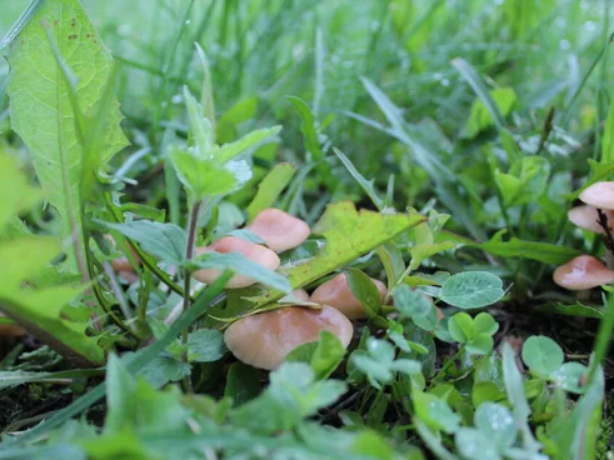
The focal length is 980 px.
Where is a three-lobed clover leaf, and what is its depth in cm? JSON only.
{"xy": [382, 363], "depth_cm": 24.3}
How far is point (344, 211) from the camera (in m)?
0.268
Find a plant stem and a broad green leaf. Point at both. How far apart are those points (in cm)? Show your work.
Plant stem: at (186, 281), depth: about 26.3 cm
Broad green leaf: at (340, 244), depth: about 27.4 cm
Difference in the image plane: about 4.3 cm
Depth difference = 27.4 - 26.3 = 1.1 cm
Straight-line distance = sqrt(difference in the image plane^2 + depth difference^2) = sqrt(4.3^2 + 1.1^2) = 4.4 cm
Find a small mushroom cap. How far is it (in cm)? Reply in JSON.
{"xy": [283, 333], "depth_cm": 26.8}
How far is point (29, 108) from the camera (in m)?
0.292
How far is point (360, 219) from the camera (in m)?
0.268
